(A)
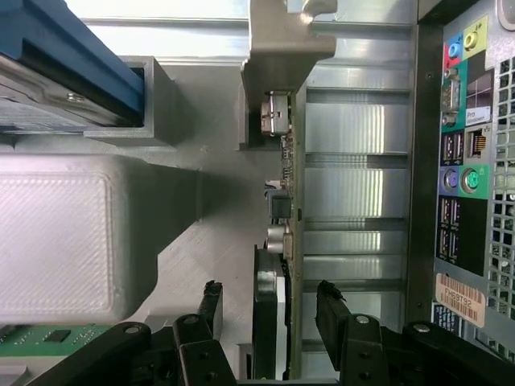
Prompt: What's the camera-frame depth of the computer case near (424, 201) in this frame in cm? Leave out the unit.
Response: 18.3

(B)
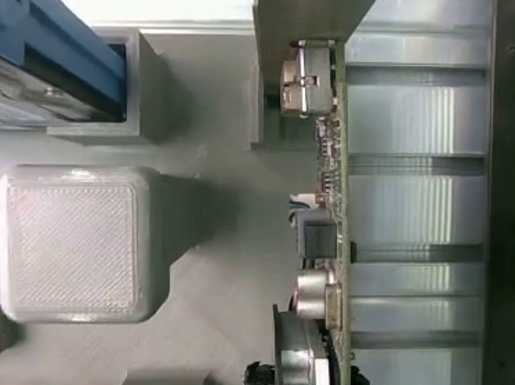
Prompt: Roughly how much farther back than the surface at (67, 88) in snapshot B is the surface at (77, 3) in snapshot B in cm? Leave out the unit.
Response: 9.1

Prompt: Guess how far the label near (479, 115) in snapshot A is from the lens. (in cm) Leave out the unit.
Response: 15.1

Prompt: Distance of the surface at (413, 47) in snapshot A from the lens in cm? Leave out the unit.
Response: 18.2

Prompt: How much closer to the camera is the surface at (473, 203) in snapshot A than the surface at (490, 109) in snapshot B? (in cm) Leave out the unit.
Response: 7.2

